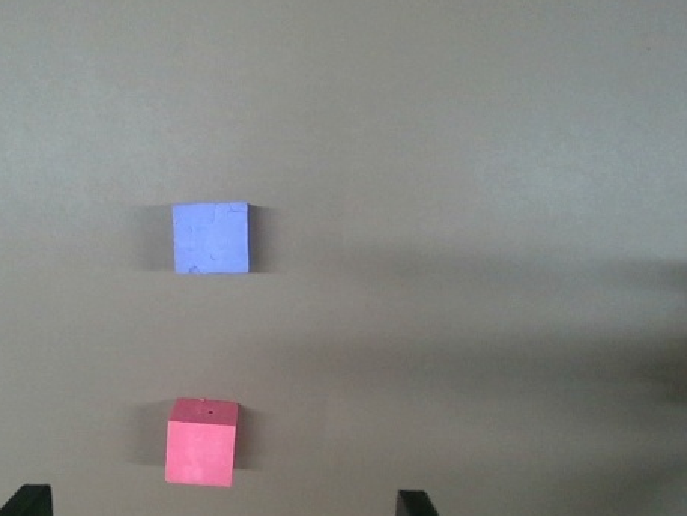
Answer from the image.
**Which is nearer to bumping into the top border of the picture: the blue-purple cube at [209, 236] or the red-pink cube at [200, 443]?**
the blue-purple cube

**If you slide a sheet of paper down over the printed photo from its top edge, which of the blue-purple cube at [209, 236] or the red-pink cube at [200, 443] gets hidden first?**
the blue-purple cube

